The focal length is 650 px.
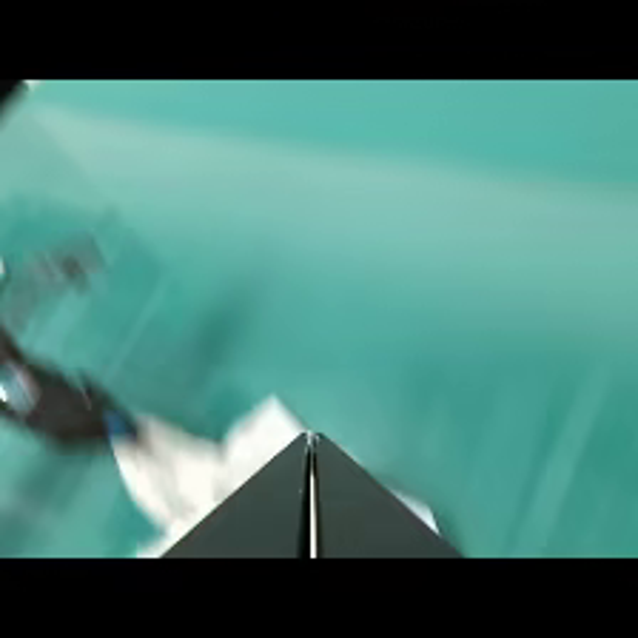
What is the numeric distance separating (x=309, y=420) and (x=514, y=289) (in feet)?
0.698

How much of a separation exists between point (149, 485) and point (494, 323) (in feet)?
1.083

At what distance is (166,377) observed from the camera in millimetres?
639

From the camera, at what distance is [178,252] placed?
0.714 metres

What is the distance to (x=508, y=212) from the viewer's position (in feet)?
2.005

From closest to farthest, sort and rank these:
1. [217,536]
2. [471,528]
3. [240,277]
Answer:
[217,536]
[471,528]
[240,277]

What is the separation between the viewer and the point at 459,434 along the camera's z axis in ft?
1.708

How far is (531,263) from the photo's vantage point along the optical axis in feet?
1.896

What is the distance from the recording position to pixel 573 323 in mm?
539

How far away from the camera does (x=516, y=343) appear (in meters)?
0.545

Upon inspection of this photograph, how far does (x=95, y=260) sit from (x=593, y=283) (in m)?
0.515

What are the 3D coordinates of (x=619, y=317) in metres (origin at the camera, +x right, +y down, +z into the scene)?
(0.277, -0.030, 0.529)

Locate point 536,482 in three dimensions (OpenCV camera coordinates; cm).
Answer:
(19.4, 9.6, 48.7)

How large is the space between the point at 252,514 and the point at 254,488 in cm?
1.3

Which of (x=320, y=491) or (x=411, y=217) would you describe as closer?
(x=320, y=491)

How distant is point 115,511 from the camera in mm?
585

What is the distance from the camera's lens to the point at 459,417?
0.527 meters

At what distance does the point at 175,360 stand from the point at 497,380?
302mm

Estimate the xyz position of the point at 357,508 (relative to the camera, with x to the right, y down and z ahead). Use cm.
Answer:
(1.5, 2.8, 12.0)

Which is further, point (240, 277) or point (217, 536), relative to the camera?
point (240, 277)

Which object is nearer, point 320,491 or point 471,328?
point 320,491

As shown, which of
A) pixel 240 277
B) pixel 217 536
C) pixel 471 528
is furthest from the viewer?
pixel 240 277

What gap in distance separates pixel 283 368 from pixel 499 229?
238 millimetres
